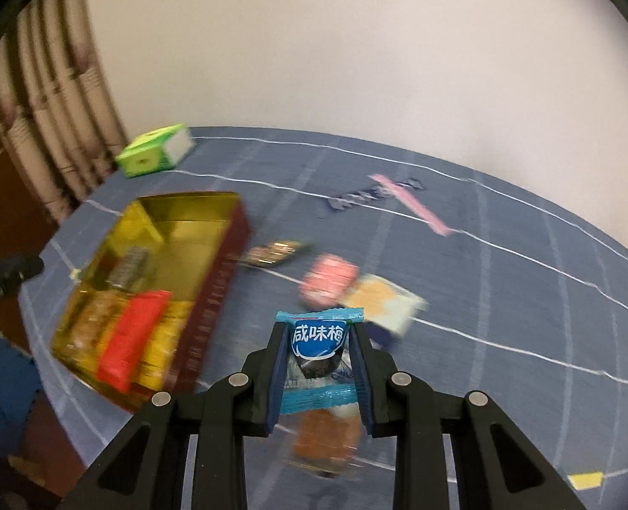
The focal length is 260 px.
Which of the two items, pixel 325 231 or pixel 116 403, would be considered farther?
pixel 325 231

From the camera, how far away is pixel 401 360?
191mm

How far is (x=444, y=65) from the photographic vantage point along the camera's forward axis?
0.266 m

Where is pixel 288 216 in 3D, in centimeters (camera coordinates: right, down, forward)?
(-3.1, -4.6, 30.6)

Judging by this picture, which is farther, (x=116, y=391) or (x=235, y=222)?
(x=235, y=222)

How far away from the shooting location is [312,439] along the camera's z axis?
0.469ft

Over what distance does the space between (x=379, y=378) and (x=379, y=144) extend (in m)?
0.410

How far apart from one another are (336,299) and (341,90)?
351mm

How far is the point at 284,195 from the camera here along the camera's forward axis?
332 millimetres

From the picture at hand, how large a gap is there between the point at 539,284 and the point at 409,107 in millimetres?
312

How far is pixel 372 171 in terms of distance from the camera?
1.161ft

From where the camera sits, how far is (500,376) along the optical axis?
167 mm

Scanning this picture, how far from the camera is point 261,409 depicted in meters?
0.065

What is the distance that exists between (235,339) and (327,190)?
8.45 inches

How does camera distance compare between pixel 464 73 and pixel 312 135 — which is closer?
pixel 464 73

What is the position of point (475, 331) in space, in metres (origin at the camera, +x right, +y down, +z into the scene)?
(0.147, 0.069, 0.197)

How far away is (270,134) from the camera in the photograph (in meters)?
0.458
